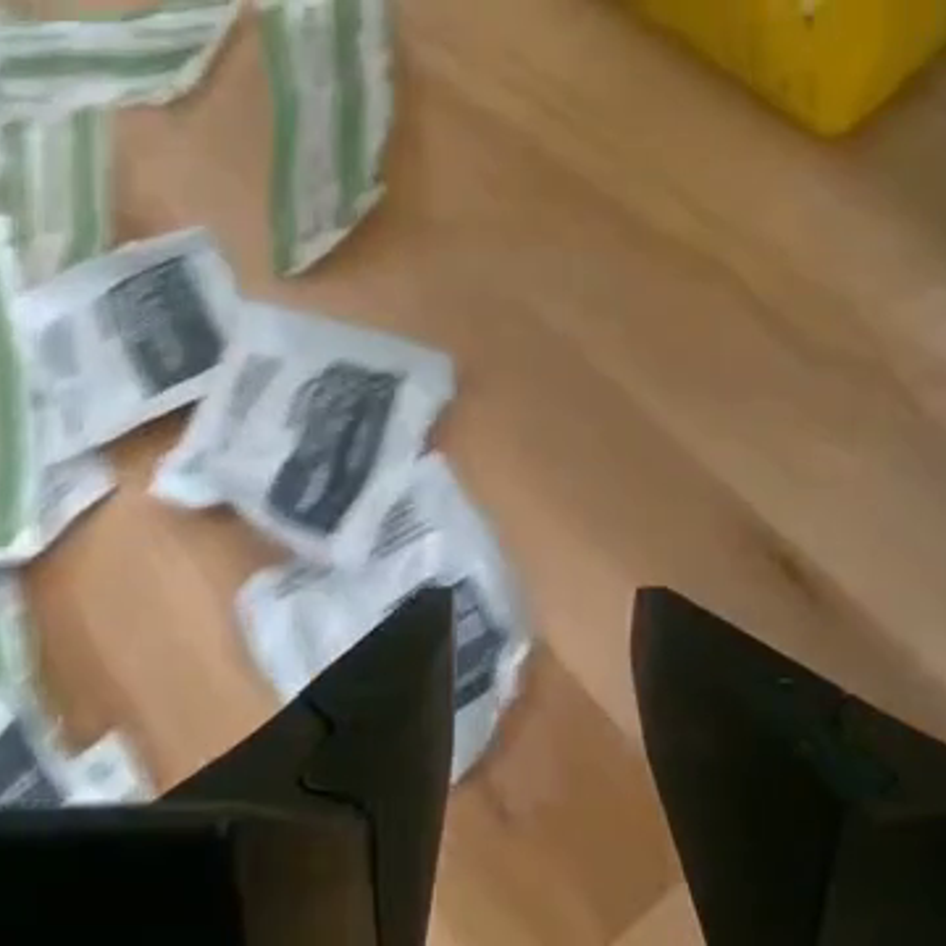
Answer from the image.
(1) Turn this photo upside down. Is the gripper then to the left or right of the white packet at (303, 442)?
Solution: left
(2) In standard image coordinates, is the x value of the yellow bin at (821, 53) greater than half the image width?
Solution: yes
